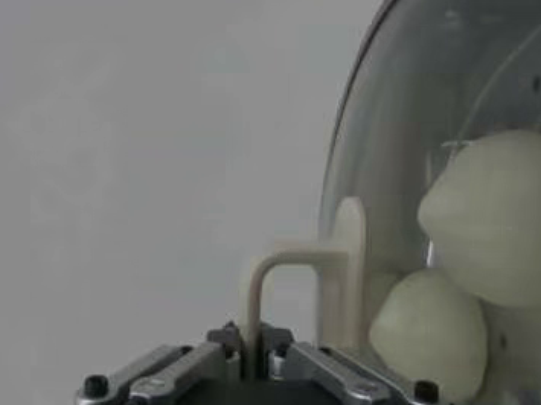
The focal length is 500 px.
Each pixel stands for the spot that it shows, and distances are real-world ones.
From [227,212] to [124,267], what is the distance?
0.116 metres

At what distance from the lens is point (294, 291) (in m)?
0.512

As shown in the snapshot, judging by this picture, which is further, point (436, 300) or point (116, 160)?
point (116, 160)

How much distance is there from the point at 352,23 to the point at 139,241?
30.1 cm

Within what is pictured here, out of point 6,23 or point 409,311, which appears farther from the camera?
point 6,23

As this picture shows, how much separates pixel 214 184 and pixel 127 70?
136mm

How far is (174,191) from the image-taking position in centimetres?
48.8

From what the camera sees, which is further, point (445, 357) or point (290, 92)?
point (290, 92)

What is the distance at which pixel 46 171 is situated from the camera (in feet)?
1.509

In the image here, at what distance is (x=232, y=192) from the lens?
498 mm

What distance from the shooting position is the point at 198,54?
0.481m

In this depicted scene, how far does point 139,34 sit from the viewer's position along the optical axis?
46.8 centimetres

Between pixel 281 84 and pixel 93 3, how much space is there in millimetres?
192

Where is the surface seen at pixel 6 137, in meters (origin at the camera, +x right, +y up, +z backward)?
(-0.248, 0.061, -0.452)

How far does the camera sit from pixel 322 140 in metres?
0.510

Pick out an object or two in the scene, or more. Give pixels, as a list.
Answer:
- cream handle (351, 274)
- glass (499, 32)

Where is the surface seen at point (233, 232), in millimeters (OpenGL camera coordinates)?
(-38, -30, -500)

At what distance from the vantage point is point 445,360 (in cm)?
26.8
